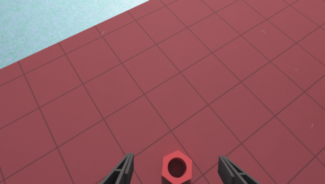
<question>If you stretched a string from the spot at pixel x=307, y=25 straight to the nut seen at x=186, y=165, how long would it be?</question>
<answer>about 25.5 centimetres</answer>
<question>Please compute the straight-line distance between the spot at pixel x=150, y=106 and the spot at pixel x=133, y=3.</question>
<answer>about 128.6 centimetres</answer>
<question>How far does the camera sit from the nut seen at x=186, y=165?</question>
<answer>about 16.8 centimetres</answer>
<question>Roughly how far is the spot at pixel x=74, y=81 from the spot at pixel x=35, y=129 in the actual scene?</question>
<answer>about 6.3 centimetres</answer>
<question>Find the depth of the spot at pixel x=7, y=14.</question>
<answer>about 125.1 centimetres</answer>
